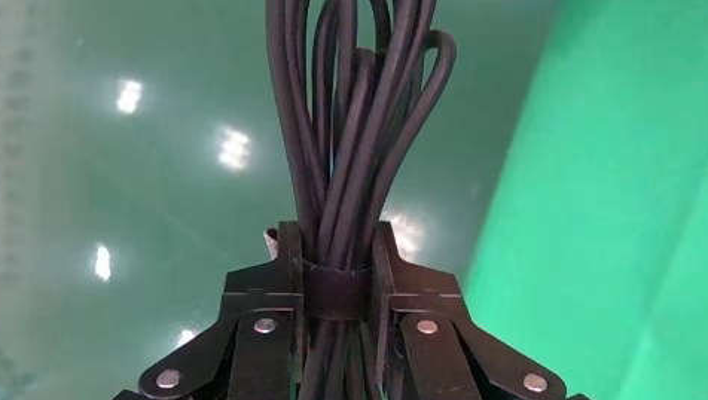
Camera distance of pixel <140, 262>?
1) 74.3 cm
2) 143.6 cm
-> 1) 74.3 cm
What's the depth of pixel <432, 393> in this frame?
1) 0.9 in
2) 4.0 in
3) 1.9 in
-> 2) 4.0 in
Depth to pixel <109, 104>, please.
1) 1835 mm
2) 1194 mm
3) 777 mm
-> 3) 777 mm
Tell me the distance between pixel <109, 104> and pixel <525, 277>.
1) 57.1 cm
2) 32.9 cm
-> 1) 57.1 cm
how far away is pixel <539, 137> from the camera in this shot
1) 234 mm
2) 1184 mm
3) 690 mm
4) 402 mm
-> 4) 402 mm
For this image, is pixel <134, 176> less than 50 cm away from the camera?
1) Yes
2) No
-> 2) No
